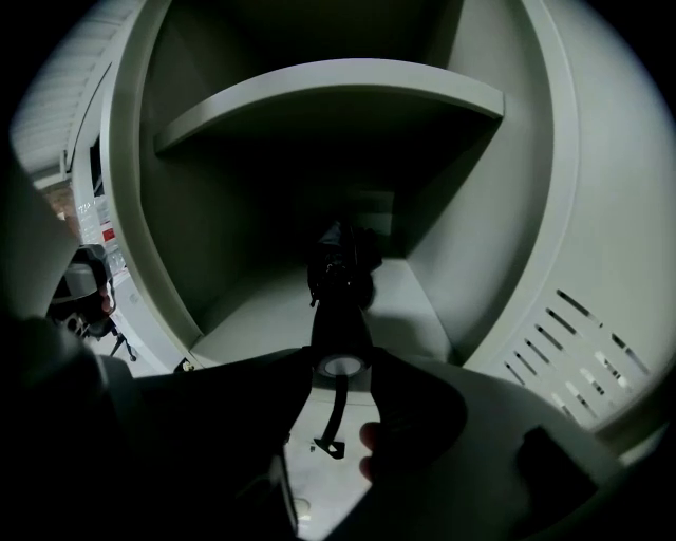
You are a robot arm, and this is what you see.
Checking: how far is the spot at pixel (238, 212) from my camera right now? In meters, please. Answer in JSON. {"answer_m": 0.220}
Depth reading at the spot at pixel (193, 244)? In meters, please. Answer in JSON. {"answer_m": 0.145}
distance camera the spot at pixel (450, 190)
In meters, please. Answer in JSON. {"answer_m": 0.141}
what is distance of the spot at pixel (377, 275) to the camera
In meters, please. Answer in JSON. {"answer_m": 0.252}
Any idea how far the spot at pixel (193, 244) is from the spot at pixel (238, 212)? In meters, please. Answer in JSON. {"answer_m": 0.098}
